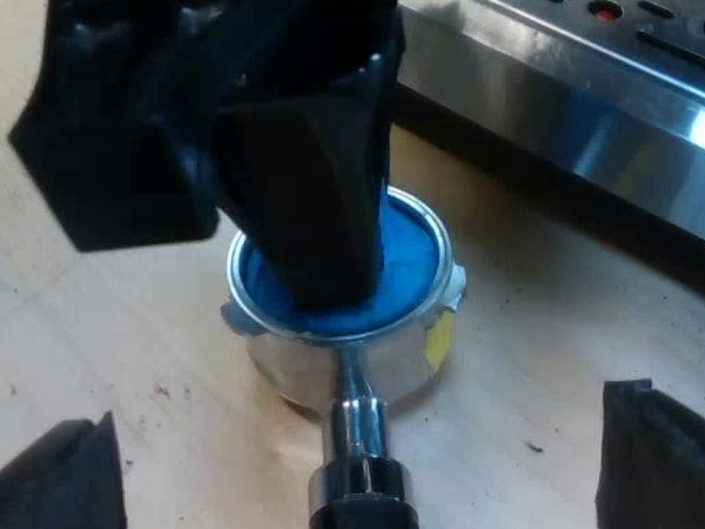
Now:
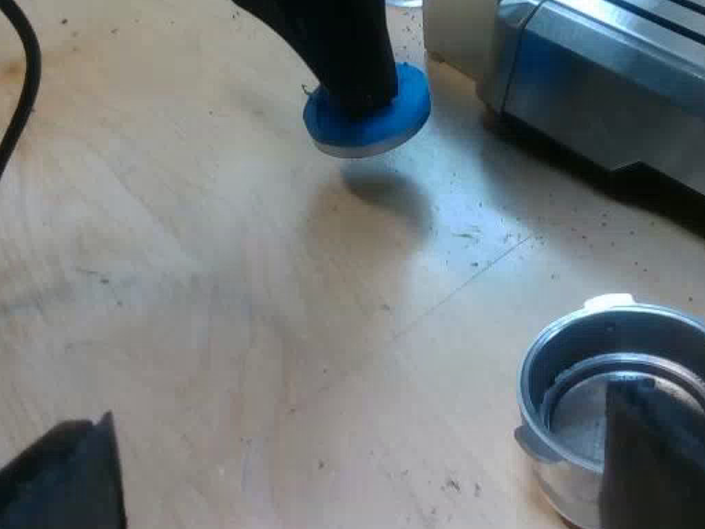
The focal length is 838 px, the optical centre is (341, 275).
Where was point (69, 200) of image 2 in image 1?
out of view
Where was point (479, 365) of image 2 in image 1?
[188, 269]
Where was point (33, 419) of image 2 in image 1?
out of view
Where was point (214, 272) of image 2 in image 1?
out of view
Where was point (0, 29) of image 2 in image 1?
out of view
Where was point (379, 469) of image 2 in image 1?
[81, 386]
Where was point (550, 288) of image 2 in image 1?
hidden
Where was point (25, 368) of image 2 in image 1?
out of view
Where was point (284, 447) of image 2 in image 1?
out of view
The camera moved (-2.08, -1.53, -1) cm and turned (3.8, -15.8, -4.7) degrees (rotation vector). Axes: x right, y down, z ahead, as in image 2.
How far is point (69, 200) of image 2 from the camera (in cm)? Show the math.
In image 1: out of view, so can't triangulate
Estimated depth: about 37.1 cm
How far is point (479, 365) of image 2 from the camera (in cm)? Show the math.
In image 1: (188, 269)
Lens distortion: small
Corrected for the turn = (188, 269) rotated by (-3.8, 15.8, 4.7) degrees = (419, 322)
Parallax in x = 419 - 479 = -60 px
Pixels from centre = 419 - 341 = 78 px
Depth = (focal length * move right - pixels from centre * move ahead) / parallax = (838 * (-2.08) - 78 * (-1)) / (-60) = (-1743.04 - (-78)) / (-60) = -1665.04 / (-60) = 27.8 cm
